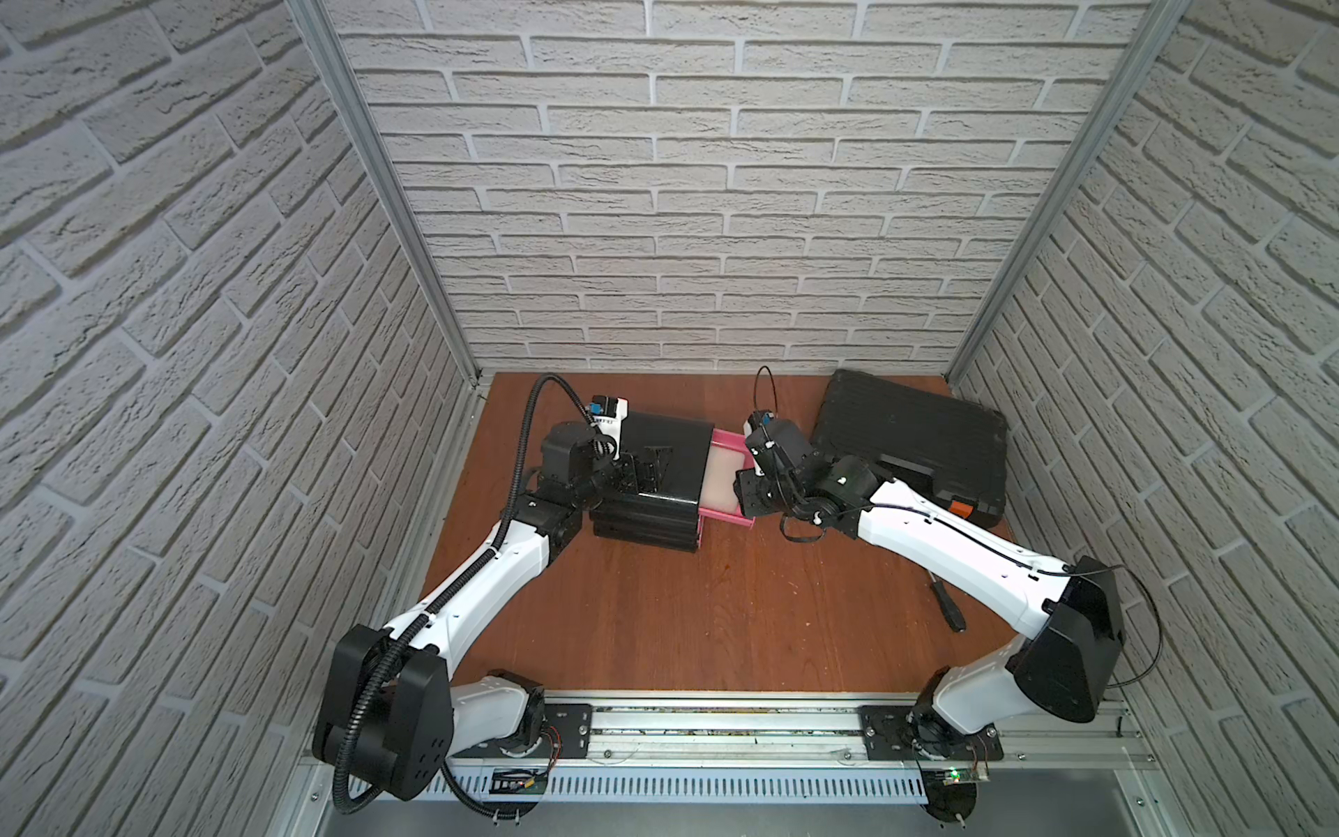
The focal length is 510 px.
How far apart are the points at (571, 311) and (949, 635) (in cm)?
97.7
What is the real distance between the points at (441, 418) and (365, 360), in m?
0.300
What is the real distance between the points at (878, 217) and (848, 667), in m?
0.814
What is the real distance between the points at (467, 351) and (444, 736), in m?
0.934
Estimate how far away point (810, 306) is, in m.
1.134
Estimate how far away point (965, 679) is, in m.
0.601
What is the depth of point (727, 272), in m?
1.070
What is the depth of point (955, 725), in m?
0.630
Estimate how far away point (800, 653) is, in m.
0.834
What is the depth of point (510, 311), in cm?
114.5
